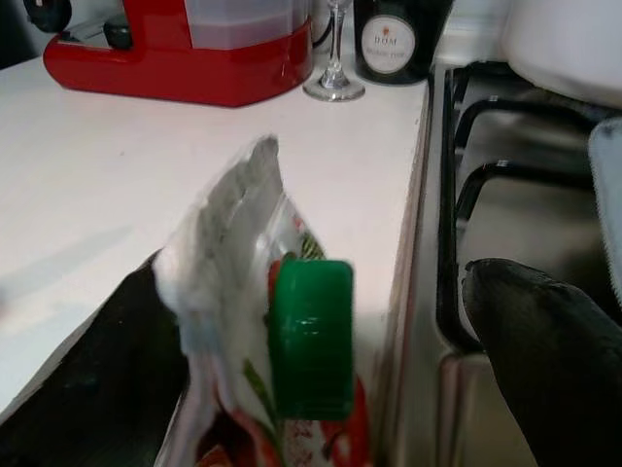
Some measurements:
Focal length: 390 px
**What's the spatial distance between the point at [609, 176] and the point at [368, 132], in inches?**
7 inches

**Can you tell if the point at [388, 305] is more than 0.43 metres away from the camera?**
nope

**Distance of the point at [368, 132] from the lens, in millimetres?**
329 millimetres

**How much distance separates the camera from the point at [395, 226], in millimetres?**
227 millimetres

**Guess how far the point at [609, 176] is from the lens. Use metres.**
0.18 metres

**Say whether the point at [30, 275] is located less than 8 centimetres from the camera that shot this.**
nope

